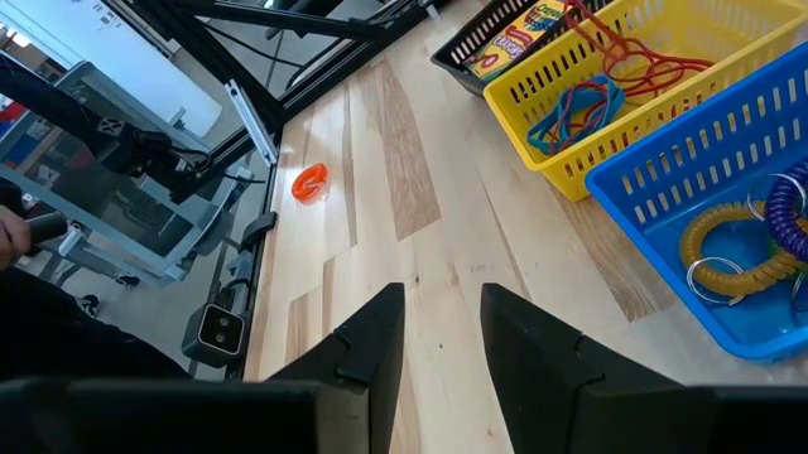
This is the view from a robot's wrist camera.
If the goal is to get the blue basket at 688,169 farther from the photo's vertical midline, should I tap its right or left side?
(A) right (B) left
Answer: (B) left
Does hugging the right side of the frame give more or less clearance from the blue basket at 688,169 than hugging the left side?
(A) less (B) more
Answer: (A) less
